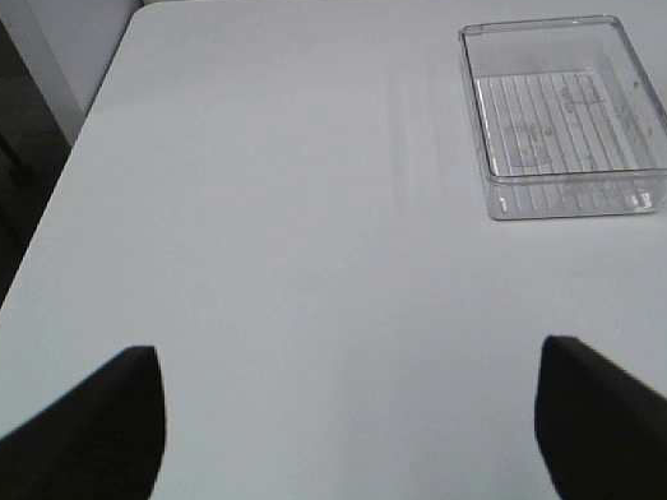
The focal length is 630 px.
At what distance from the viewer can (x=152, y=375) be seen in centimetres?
11.6

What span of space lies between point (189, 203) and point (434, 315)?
21.6cm

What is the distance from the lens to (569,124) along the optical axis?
522 millimetres

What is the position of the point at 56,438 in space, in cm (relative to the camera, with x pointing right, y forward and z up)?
(-3.7, 8.6, -2.5)

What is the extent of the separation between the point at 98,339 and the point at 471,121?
34.0cm

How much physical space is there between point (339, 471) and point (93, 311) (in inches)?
8.10

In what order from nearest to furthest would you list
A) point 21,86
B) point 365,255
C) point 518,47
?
point 365,255, point 518,47, point 21,86

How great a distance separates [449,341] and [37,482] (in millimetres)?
348

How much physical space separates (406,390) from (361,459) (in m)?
0.049

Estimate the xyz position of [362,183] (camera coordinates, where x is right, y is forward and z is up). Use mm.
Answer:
(24, 500, 54)

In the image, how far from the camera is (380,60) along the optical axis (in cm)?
60.0

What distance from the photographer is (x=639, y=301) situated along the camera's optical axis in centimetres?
41.2

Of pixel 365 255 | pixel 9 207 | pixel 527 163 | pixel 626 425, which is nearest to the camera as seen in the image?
pixel 626 425

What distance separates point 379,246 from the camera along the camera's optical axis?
0.459m

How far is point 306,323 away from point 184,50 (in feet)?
1.174

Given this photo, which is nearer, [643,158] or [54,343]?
[54,343]

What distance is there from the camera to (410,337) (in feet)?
1.345

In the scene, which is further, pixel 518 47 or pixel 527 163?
pixel 518 47

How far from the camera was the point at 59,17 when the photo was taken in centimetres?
55.0

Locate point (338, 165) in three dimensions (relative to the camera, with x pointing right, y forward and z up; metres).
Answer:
(0.004, 0.515, 0.070)

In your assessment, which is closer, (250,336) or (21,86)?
(250,336)

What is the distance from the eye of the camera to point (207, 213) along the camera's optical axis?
49.4 centimetres

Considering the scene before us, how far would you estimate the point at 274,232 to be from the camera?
1.562 feet
